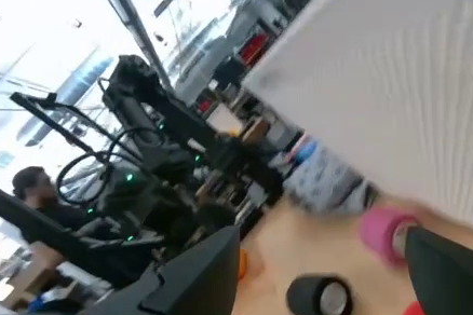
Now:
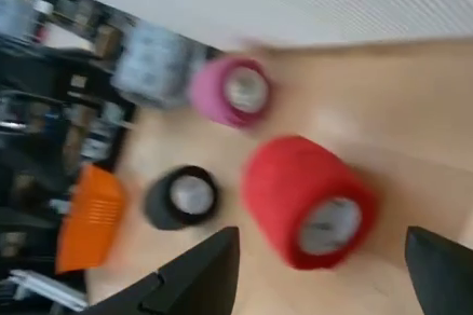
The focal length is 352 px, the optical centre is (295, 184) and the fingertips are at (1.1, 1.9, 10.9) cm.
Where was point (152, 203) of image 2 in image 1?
[301, 296]
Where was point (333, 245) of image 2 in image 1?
out of view
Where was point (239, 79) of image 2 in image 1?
[399, 229]
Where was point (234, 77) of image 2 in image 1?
[399, 227]
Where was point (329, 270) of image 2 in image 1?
out of view
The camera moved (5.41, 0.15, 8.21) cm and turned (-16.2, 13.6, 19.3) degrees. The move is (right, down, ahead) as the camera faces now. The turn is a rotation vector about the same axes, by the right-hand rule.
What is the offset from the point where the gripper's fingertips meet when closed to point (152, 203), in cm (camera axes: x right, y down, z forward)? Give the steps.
Match in image 1: (301, 296)
Lens distortion: small
Without the rotation = (301, 296) rotated by (16.2, -13.6, -19.3) degrees = (238, 201)
Shift in x = 238 − 152 = 86 px
Pixels from centre = 238 − 295 = -57 px
Depth = (focal length × move right − pixels from centre × move ahead) / shift = (352 × 5.41 − (-57) × 8.21) / 86 = (1904.32 − (-467.97)) / 86 = 2372.29 / 86 = 27.6 cm
Right of the camera = (x − centre x) × depth / focal length = (152 − 295) × 27.6 / 352 = -11.2 cm
Down from the camera = (y − centre y) × depth / focal length = (203 − 184) × 27.6 / 352 = 1.5 cm
From the fingertips = (right, down, depth) − fingertips = (-11.2, 1.5, 27.6) − (1.1, 1.9, 10.9) = (-12.3, -0.4, 16.7) cm
If I closed now, would that point be between the fingertips? no
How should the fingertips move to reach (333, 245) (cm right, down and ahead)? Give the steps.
Match in image 1: out of view, so can't triangulate
Depth by eye ≈ 15.8 cm
Right of the camera = (x − centre x) × depth / focal length = (333 − 295) × 15.8 / 352 = 1.7 cm
Down from the camera = (y − centre y) × depth / focal length = (245 − 184) × 15.8 / 352 = 2.7 cm
From the fingertips = (right, down, depth) − fingertips = (1.7, 2.7, 15.8) − (1.1, 1.9, 10.9) = (0.6, 0.8, 4.9) cm
If I closed now, would that point be between the fingertips? no
